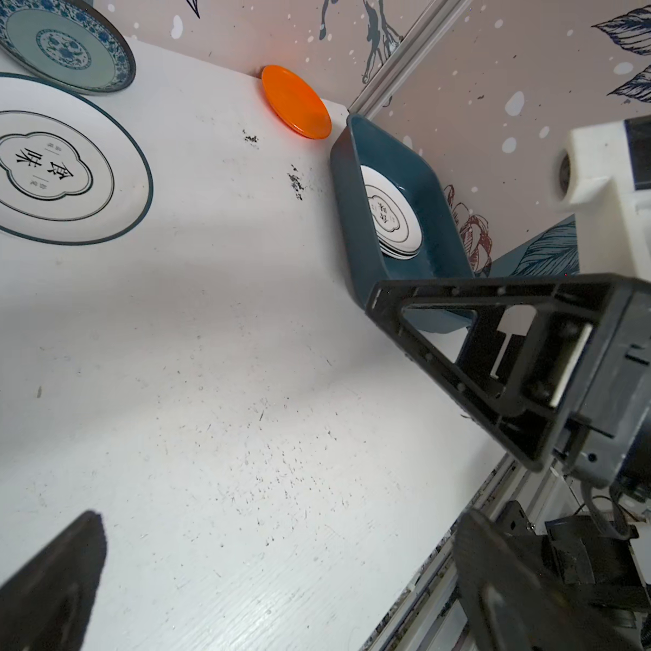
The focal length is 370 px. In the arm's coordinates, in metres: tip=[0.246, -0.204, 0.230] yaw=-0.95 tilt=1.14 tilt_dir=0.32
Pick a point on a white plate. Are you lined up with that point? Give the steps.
White plate: pixel (25, 152)
Spot straight below the gripper: (99, 559)
Error right in the image ~ -0.140 m
Error up in the image ~ 0.297 m
Image right, in the arm's axes = (cos(yaw), sin(yaw)) = (cos(-0.95), sin(-0.95)) = (0.582, -0.813)
Image up, in the arm's axes = (-sin(yaw), cos(yaw)) = (0.813, 0.582)
Move = error right * image right + error up * image up = -0.140 * (0.582, -0.813) + 0.297 * (0.813, 0.582) = (0.160, 0.287) m
New position = tip + move = (0.246, -0.204) + (0.160, 0.287) = (0.406, 0.083) m
Distance to move = sqrt(0.160**2 + 0.287**2) = 0.329 m
Lined up (within 0.02 m)? 0.329 >= 0.02, so no
